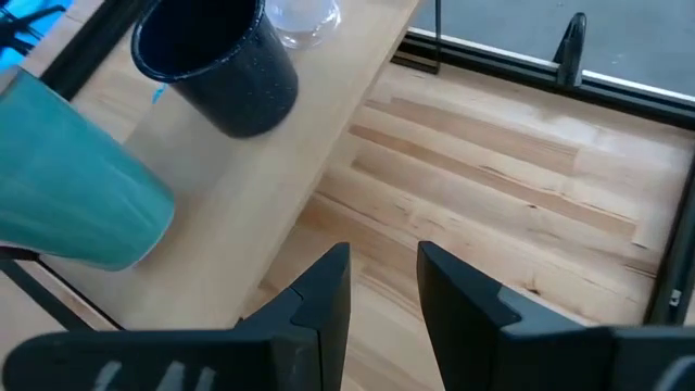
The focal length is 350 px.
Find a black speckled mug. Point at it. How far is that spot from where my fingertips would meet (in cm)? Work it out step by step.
Where the fingertips would meet: at (388, 256), depth ≈ 10.9 cm
Black speckled mug: at (217, 65), depth ≈ 22.0 cm
Ahead = object depth − fingertip depth = 22.0 − 10.9 = 11.1 cm
Right of the fingertips ≈ -9.7 cm
Down from the fingertips ≈ -10.1 cm
Total distance = √(ahead² + right² + down²) = √(11.1² + (-9.7)² + (-10.1)²) = 17.9 cm
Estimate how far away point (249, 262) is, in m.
0.27
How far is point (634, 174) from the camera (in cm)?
36.9
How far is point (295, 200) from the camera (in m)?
0.28
